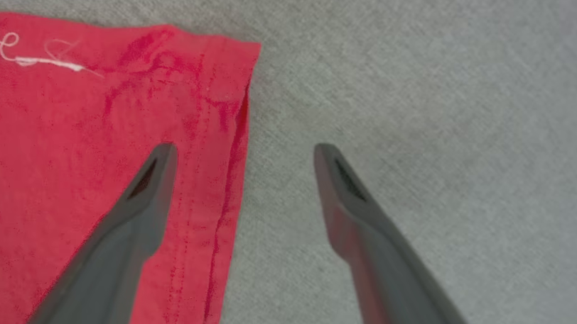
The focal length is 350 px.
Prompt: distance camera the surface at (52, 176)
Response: The camera is 13.6 cm from the surface at (52, 176).

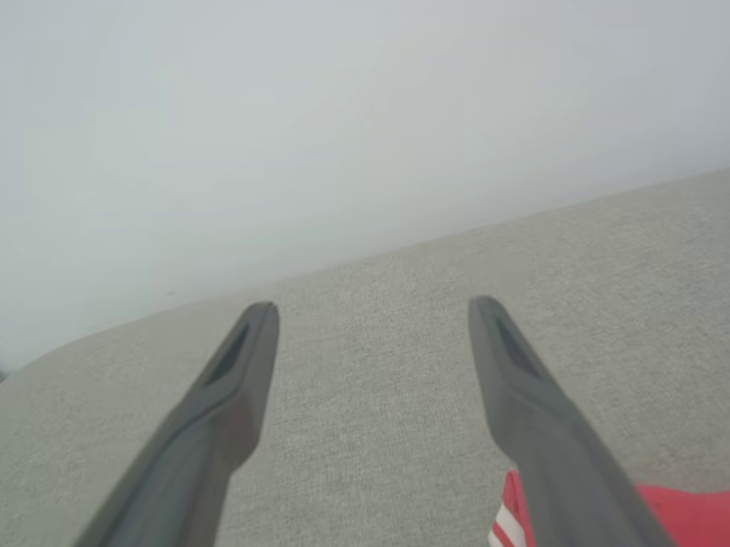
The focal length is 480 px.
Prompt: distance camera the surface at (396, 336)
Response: The camera is 33.1 cm from the surface at (396, 336).

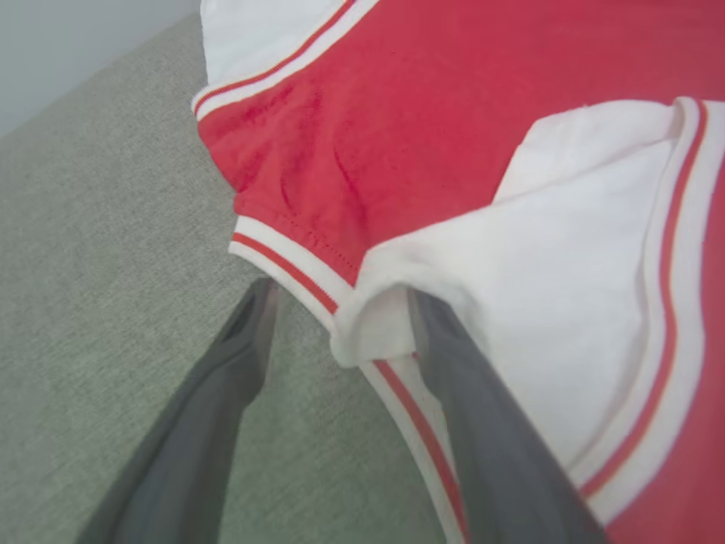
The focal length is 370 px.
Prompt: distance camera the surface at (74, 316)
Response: The camera is 15.0 cm from the surface at (74, 316).

